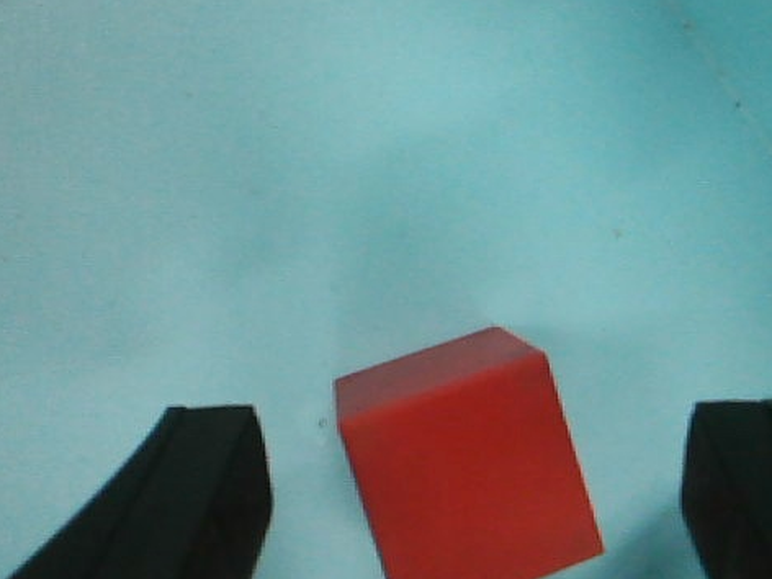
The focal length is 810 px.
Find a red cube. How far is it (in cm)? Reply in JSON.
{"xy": [455, 435], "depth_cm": 13.5}
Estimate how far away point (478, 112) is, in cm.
17.2
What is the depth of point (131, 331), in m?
0.158
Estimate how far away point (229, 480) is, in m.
0.097
